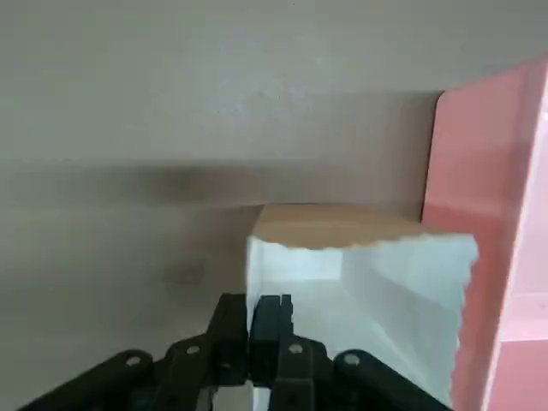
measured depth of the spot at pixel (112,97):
22.3 cm
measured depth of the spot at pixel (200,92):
22.9 cm
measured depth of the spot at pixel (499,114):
18.2 cm
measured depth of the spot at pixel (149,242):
24.8 cm
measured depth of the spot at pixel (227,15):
22.1 cm
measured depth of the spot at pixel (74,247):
24.1 cm
